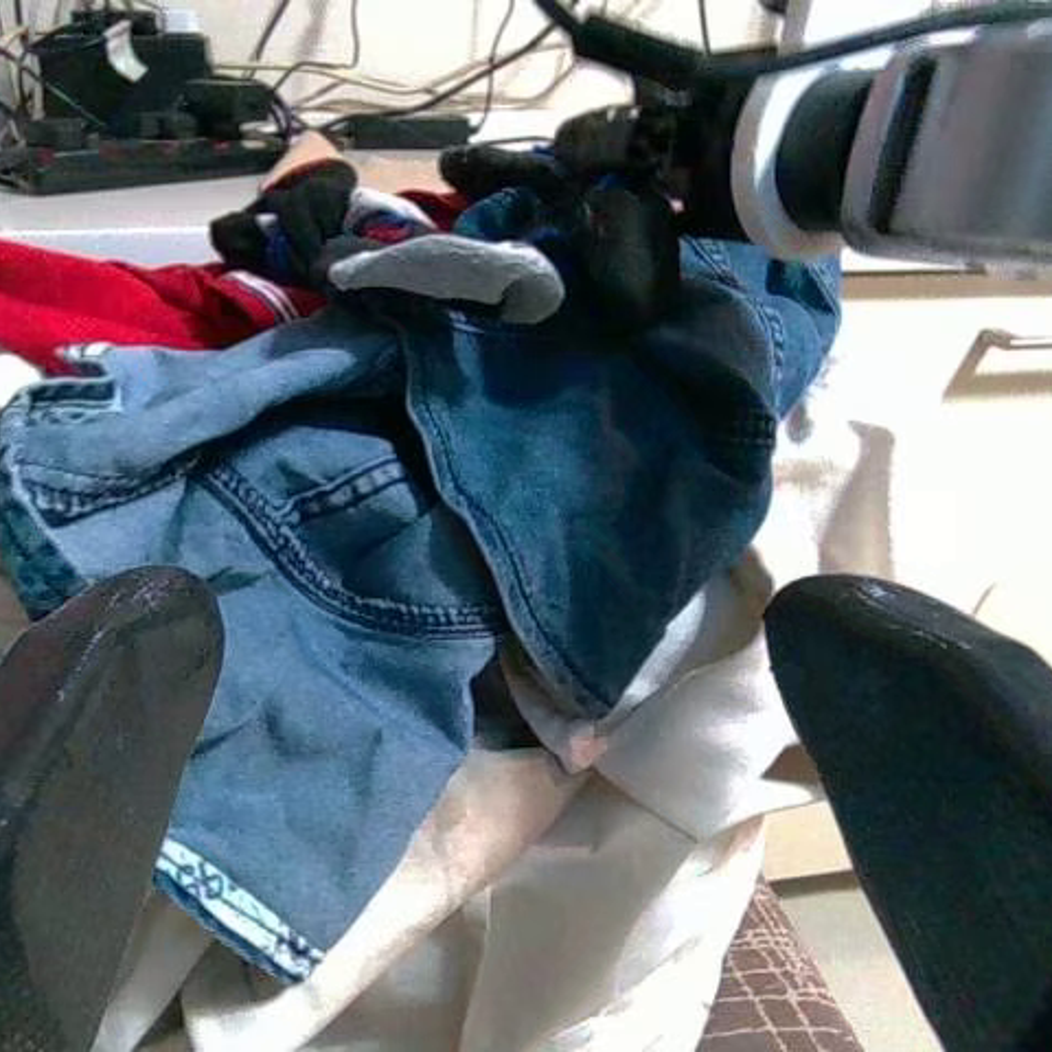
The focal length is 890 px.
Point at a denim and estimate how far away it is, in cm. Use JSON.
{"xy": [402, 481], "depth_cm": 27.9}
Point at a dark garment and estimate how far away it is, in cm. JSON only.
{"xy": [967, 765], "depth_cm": 7.0}
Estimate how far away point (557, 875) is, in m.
0.291
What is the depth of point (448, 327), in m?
0.283
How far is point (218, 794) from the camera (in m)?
0.224
